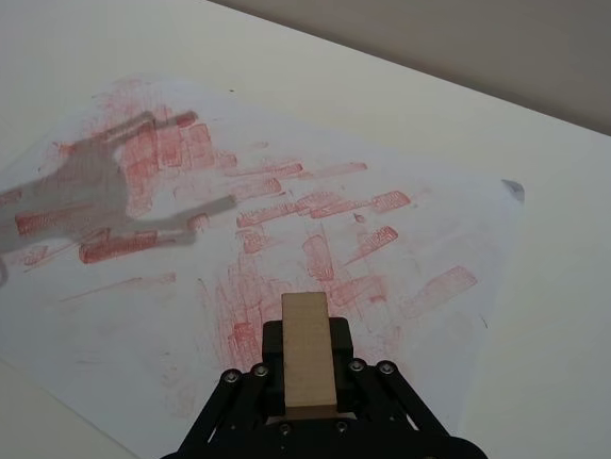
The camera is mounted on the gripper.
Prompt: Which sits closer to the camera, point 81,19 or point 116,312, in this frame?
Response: Point 116,312

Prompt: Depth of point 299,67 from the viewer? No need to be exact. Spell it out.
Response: Thirty centimetres

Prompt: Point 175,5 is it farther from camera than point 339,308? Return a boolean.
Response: True

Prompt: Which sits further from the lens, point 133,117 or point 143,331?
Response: Point 133,117

